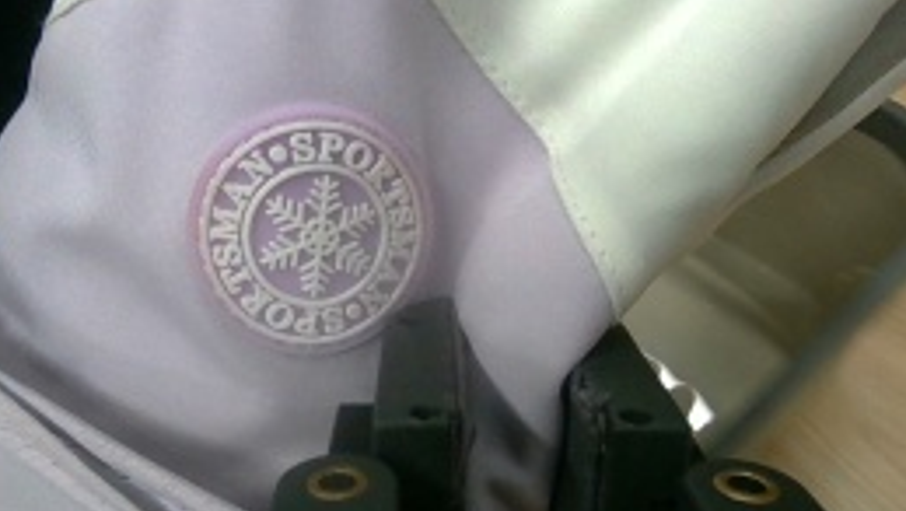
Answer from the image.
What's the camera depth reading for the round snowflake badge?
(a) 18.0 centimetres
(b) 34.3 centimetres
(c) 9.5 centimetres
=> c
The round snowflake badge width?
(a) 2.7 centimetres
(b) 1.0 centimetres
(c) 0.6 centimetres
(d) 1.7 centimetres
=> a
